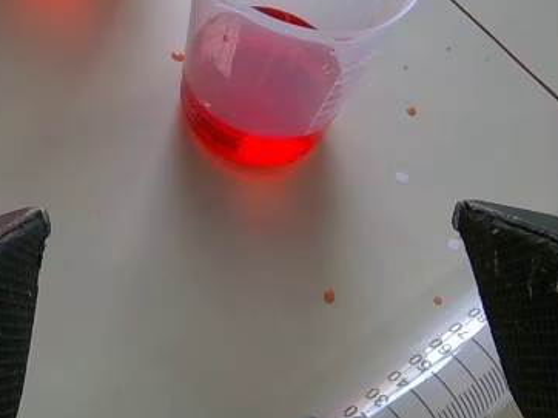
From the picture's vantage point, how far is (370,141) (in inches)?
11.00

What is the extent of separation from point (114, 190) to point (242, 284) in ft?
0.21

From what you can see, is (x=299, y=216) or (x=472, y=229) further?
(x=299, y=216)

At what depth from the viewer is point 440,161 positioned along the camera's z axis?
0.934 ft

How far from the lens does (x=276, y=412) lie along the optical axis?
0.728ft

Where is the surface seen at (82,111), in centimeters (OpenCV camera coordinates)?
(-8.4, -4.1, 25.1)

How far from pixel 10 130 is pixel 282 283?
5.02 inches

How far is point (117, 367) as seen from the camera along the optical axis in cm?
21.4

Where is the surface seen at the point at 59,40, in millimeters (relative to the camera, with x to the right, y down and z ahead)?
(-99, -76, 262)

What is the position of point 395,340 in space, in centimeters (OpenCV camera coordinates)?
(4.4, 5.0, 24.3)

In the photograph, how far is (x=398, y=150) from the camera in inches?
11.06

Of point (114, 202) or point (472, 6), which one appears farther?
point (472, 6)

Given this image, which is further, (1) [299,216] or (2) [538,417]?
(1) [299,216]

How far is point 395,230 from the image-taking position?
0.26 metres

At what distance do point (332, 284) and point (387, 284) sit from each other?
2.3 cm

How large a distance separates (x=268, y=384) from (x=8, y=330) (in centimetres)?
15.9

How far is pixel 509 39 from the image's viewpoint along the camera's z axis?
1.086 ft

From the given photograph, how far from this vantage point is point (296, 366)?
0.23m

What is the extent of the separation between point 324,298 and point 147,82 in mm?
120

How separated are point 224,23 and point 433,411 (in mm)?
145

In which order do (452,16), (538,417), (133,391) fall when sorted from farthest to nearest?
(452,16), (133,391), (538,417)

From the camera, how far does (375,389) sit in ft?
0.69

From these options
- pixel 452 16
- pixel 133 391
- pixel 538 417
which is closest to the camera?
pixel 538 417
